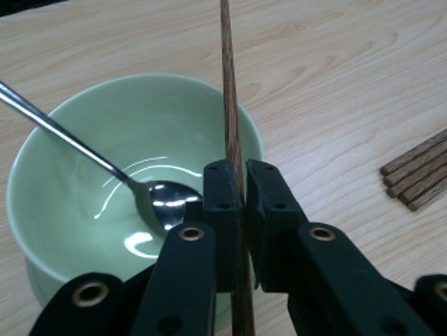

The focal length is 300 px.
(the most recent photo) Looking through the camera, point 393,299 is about 54 millimetres away.
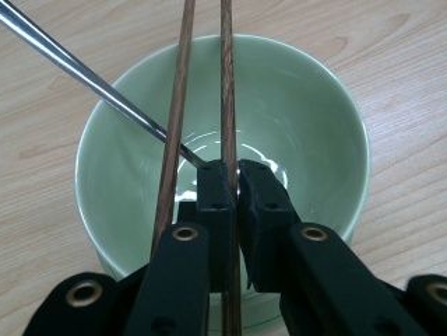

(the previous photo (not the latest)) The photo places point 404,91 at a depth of 273 millimetres.
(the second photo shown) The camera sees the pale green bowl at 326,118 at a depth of 141 millimetres.
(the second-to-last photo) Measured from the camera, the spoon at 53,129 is 154 millimetres away.
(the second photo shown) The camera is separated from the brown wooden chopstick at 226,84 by 119 millimetres.
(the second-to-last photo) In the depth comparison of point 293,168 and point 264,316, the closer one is point 264,316.
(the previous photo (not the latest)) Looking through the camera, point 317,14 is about 342 millimetres away.
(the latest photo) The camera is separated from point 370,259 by 169 millimetres.
